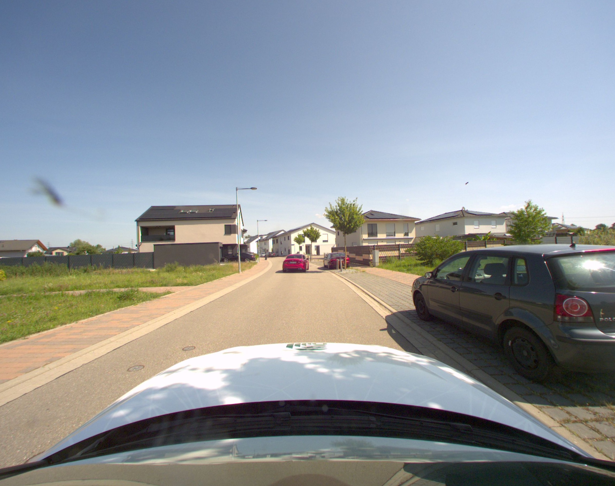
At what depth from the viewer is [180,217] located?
35.4 m

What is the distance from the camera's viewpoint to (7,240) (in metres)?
73.0

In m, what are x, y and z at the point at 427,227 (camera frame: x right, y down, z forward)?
(23.42, -2.96, 49.56)

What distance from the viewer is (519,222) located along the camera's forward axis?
63.9 feet

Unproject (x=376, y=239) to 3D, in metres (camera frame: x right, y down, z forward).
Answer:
(10.73, -0.55, 39.36)

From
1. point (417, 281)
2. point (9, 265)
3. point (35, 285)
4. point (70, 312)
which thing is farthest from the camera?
point (9, 265)

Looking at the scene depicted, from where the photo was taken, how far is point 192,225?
116ft

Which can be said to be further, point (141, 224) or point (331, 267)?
point (141, 224)

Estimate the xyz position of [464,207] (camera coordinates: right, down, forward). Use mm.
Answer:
(29134, -6417, 47340)

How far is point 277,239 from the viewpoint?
77.0 meters

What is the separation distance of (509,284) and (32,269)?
139ft

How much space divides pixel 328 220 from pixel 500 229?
3888 cm

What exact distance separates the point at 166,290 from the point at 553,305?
10498 mm

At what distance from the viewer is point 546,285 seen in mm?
2650

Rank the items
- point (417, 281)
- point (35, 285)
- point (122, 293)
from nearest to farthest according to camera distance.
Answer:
point (417, 281) → point (122, 293) → point (35, 285)

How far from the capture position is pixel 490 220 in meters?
42.6

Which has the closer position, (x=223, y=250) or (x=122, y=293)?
(x=122, y=293)

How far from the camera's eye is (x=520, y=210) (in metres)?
20.0

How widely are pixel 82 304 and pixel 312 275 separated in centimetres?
1180

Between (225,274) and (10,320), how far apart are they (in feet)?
37.2

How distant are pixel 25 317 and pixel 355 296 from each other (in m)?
8.86

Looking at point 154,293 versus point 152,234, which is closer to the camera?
point 154,293

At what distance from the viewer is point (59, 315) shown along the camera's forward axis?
19.5 ft
